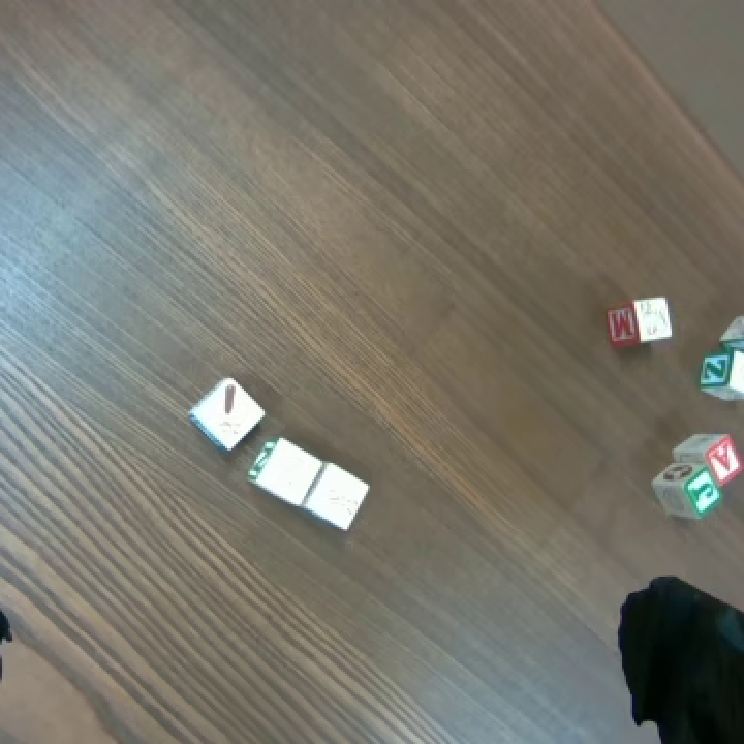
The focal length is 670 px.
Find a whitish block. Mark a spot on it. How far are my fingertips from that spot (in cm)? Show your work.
Where the fingertips would meet: pixel (316, 611), depth ~ 9.5 cm
Whitish block: pixel (284, 474), depth ~ 39.0 cm
Ahead = object depth - fingertip depth = 39.0 - 9.5 = 29.5 cm
Right of the fingertips ~ -2.2 cm
Down from the fingertips ~ 2.4 cm
Straight-line distance = sqrt(ahead**2 + right**2 + down**2) = sqrt(29.5**2 + (-2.2)**2 + 2.4**2) = 29.7 cm
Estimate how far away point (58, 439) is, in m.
0.381
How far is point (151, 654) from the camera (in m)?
0.387
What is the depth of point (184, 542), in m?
0.398
